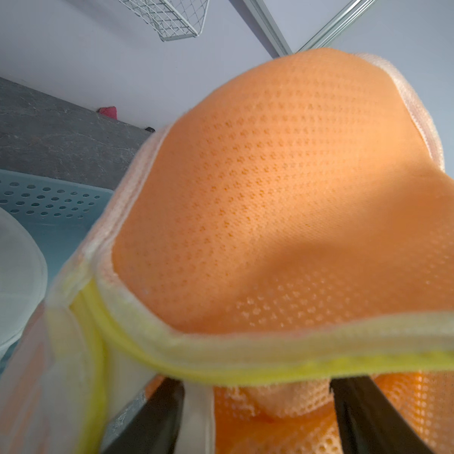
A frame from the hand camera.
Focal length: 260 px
The blue basket near (14, 193) closer than 150 mm to the fingertips? Answer yes or no.
=> no
